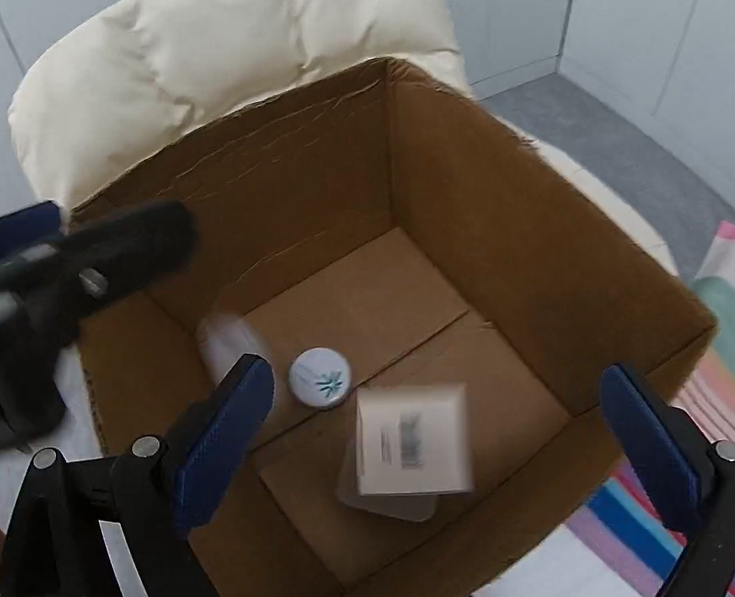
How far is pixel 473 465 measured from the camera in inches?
13.03

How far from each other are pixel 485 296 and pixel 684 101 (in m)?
1.092

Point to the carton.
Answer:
(413, 442)

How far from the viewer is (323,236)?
416mm

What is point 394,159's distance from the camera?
36.7 centimetres

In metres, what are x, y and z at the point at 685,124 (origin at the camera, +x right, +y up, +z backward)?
(0.946, 0.506, -0.878)

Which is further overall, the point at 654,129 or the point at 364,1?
the point at 654,129

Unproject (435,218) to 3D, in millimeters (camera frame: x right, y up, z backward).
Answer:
(61, 73, -366)

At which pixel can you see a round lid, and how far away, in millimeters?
(321, 377), 368 millimeters

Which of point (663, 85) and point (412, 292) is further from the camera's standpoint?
point (663, 85)

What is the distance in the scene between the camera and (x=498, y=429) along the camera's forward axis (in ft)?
1.123

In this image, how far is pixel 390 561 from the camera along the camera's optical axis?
30.2 centimetres

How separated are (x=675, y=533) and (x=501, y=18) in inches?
49.66

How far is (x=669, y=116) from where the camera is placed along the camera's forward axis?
0.914 m

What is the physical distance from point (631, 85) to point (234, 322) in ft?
4.329

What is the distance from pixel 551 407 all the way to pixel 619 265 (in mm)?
197

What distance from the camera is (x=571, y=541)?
0.255 m

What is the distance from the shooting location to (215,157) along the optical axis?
0.277 m
